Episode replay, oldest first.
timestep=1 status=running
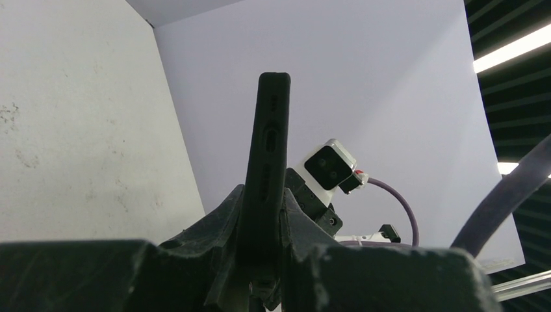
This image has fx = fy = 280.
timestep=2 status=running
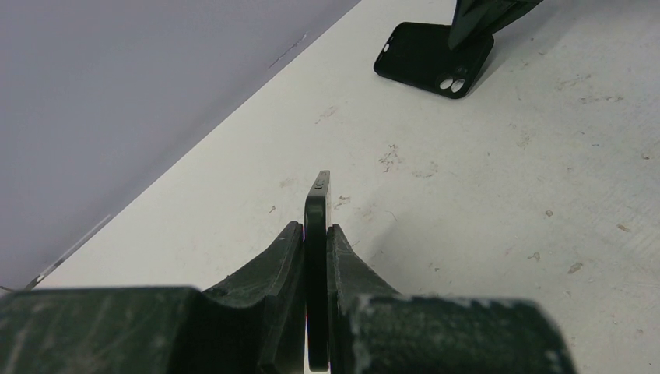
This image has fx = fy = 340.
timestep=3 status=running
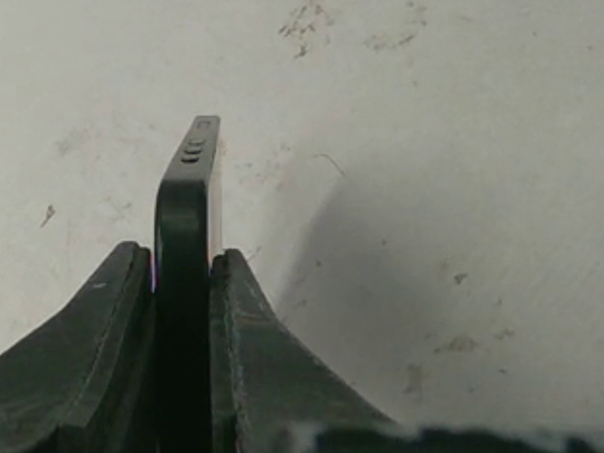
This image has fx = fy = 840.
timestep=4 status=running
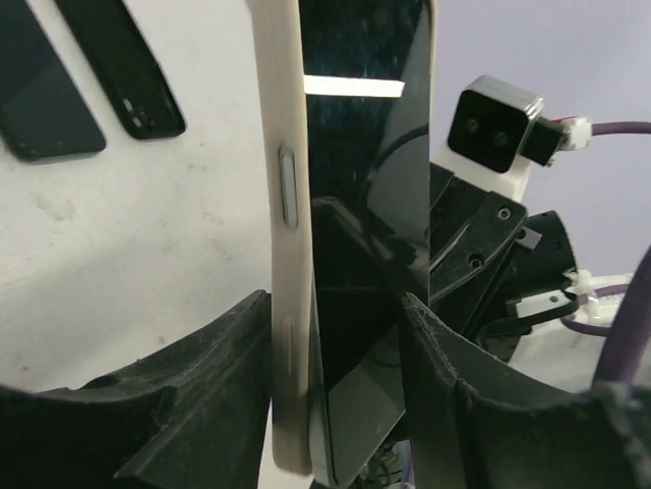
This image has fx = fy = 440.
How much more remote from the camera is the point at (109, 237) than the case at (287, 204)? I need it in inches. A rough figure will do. approximately 8 in
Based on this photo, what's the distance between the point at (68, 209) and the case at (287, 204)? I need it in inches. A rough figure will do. approximately 10 in
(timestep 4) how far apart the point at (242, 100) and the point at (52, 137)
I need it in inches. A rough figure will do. approximately 13 in
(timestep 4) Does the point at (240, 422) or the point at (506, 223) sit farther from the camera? the point at (506, 223)
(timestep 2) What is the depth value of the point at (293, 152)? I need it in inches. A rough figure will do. approximately 18 in
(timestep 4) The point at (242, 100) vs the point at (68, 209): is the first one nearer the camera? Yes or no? no
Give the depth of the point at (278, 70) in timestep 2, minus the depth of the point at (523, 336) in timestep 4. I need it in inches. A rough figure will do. 12 in
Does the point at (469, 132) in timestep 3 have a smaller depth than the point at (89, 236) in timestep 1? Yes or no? yes
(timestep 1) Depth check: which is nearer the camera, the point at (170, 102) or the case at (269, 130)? the case at (269, 130)
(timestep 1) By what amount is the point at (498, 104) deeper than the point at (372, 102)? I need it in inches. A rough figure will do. approximately 52 in
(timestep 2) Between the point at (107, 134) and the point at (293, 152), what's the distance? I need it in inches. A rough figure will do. approximately 14 in
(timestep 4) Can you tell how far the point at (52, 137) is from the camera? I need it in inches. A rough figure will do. approximately 12 in
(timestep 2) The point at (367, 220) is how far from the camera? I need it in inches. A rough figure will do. approximately 13 in
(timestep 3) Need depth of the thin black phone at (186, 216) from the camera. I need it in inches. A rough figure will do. approximately 5 in
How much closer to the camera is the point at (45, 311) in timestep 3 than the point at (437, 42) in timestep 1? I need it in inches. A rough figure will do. 20 in
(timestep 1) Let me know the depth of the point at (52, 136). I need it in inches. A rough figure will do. approximately 13 in
